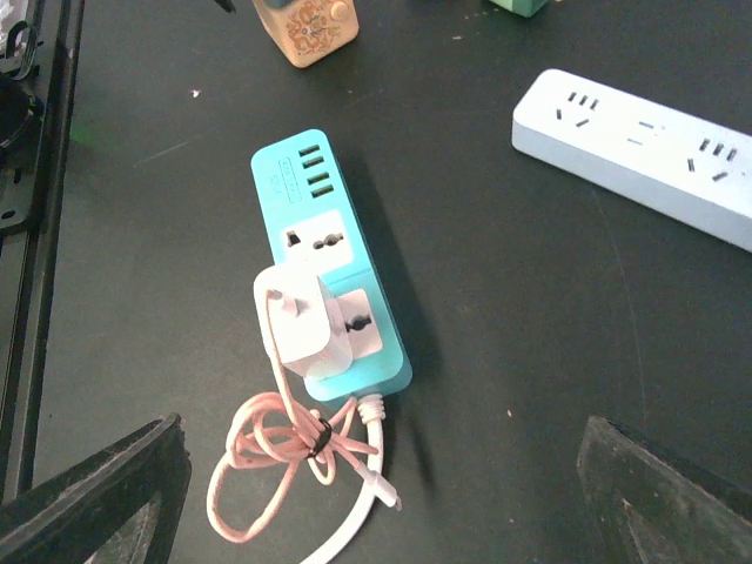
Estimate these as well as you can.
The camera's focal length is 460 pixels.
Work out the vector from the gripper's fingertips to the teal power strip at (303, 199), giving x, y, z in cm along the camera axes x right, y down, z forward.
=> (-4.1, -8.1, 16.4)
